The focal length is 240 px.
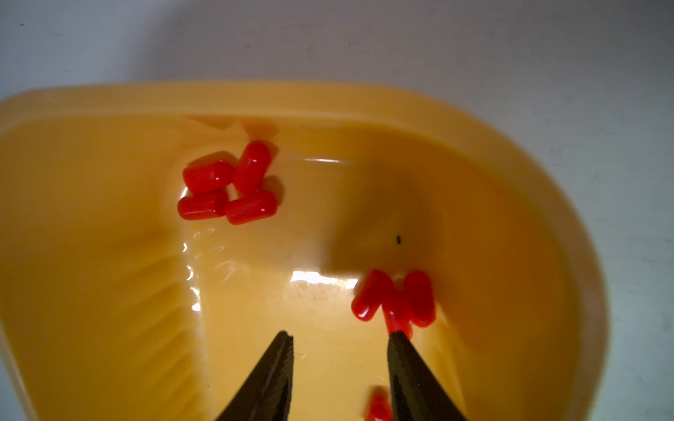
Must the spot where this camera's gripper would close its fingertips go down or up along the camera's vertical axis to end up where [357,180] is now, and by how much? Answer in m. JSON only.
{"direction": "up", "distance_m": 0.063}

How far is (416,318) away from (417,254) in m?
0.03

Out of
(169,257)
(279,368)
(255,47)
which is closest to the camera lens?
(279,368)

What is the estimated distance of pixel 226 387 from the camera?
0.492ft

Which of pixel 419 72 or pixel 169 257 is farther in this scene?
pixel 169 257

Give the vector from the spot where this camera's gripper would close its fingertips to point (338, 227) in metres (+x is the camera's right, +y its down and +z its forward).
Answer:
(0.000, -0.042, 0.018)

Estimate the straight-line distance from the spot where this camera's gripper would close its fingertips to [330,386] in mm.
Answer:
63

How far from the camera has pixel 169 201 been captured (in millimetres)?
116

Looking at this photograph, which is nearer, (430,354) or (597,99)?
(597,99)

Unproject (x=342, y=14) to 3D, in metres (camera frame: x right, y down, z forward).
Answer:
(0.002, -0.071, 0.093)

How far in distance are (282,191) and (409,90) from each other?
6.9 cm

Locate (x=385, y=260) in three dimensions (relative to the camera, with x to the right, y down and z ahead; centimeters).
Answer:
(2.4, 2.3, 11.2)

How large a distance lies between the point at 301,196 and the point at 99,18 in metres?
0.12

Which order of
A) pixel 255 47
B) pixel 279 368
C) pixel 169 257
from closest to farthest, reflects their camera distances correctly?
1. pixel 279 368
2. pixel 255 47
3. pixel 169 257

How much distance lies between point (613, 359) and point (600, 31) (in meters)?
0.13

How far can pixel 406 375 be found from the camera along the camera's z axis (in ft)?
0.24

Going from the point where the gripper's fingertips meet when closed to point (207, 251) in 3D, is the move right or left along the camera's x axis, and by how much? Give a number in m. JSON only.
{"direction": "left", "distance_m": 0.070}

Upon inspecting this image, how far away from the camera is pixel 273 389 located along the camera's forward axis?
0.07 m

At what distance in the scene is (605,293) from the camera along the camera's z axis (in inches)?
3.95

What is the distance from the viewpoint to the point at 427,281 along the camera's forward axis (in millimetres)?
109

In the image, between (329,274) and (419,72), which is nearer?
(419,72)

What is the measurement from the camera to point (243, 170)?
0.346 feet

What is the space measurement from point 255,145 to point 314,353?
0.359ft

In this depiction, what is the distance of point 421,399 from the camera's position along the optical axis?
0.207 ft

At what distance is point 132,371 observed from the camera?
0.11 m

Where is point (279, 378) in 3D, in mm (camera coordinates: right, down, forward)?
(-19, 54, 80)

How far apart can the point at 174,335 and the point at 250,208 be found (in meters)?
0.08
